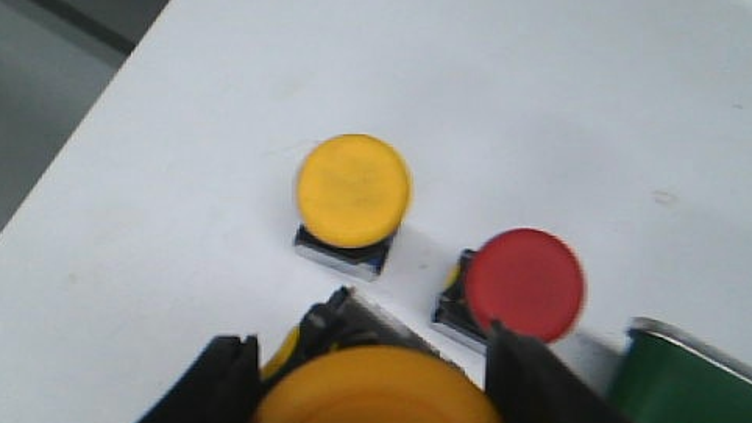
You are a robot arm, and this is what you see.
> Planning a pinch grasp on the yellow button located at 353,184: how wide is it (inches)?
Around 1.4 inches, I'd say.
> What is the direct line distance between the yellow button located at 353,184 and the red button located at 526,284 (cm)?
It's about 6.4 centimetres.
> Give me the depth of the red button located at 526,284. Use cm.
Around 24.3 centimetres.
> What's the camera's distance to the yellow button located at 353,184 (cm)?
About 24.8 centimetres.
